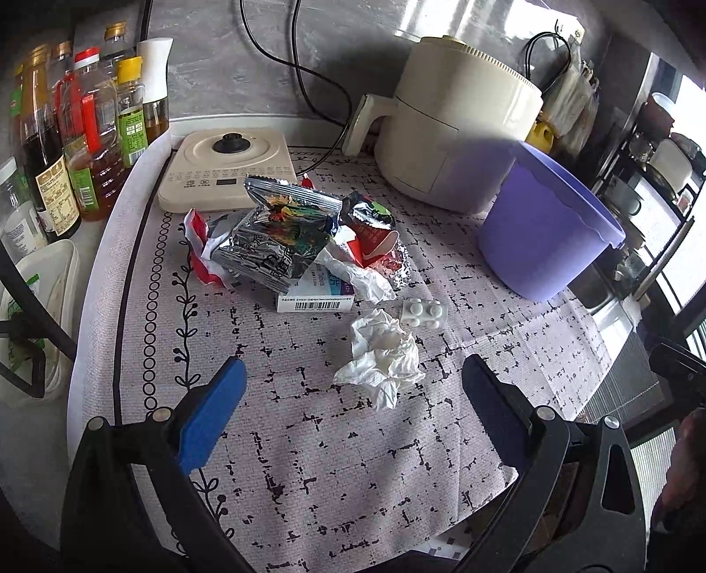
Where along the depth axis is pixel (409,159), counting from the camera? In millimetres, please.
Approximately 355mm.
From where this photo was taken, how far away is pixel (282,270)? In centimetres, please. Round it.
Close to 19cm.
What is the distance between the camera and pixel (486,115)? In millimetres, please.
277mm from the camera.
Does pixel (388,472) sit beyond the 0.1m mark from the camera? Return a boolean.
True
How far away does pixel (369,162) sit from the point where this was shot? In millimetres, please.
The camera is 458mm from pixel (369,162).
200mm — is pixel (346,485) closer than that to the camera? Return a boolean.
True
